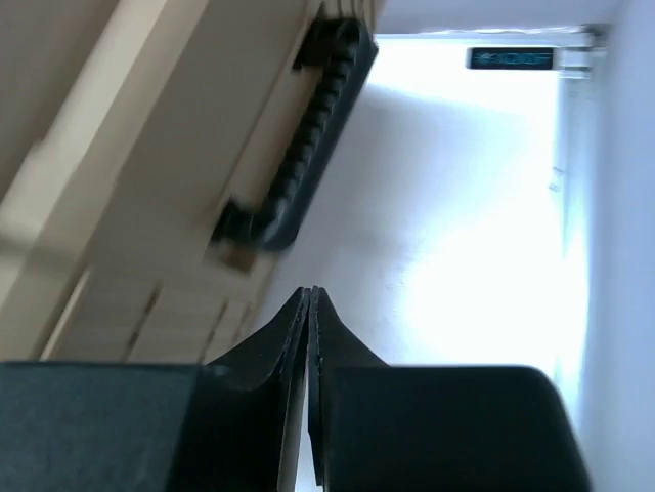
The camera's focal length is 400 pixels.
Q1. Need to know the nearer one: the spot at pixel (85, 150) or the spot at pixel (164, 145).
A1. spot at pixel (85, 150)

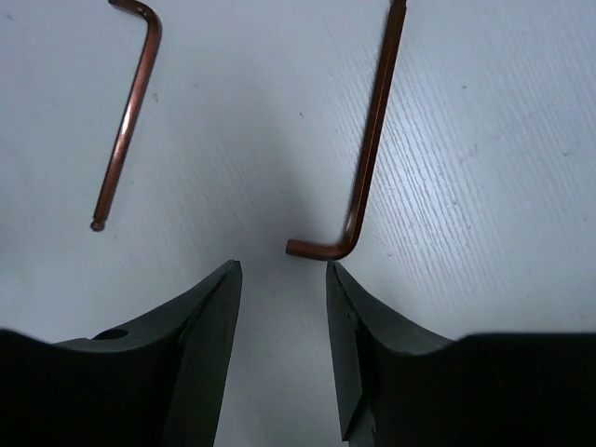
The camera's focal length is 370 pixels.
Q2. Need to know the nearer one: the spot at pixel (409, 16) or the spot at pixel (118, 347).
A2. spot at pixel (118, 347)

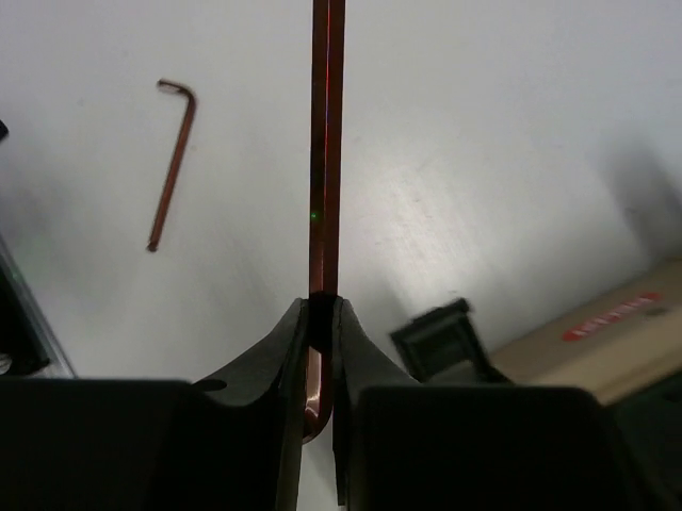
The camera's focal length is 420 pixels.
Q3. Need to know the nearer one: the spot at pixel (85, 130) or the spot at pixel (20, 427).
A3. spot at pixel (20, 427)

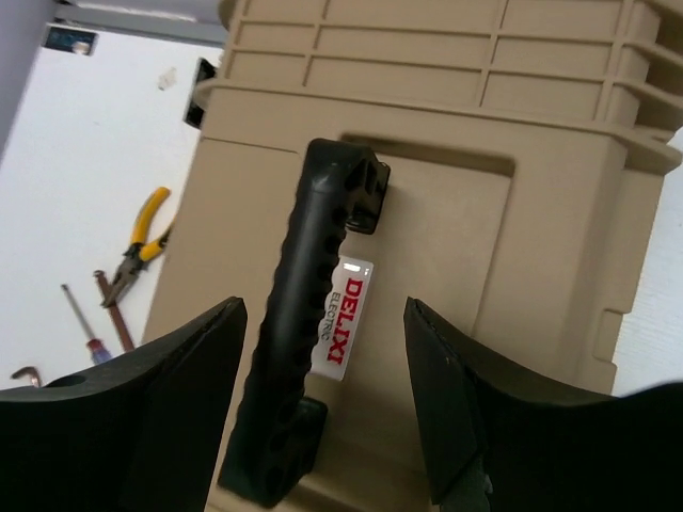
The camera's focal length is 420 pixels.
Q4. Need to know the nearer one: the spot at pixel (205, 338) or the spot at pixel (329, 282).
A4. spot at pixel (205, 338)

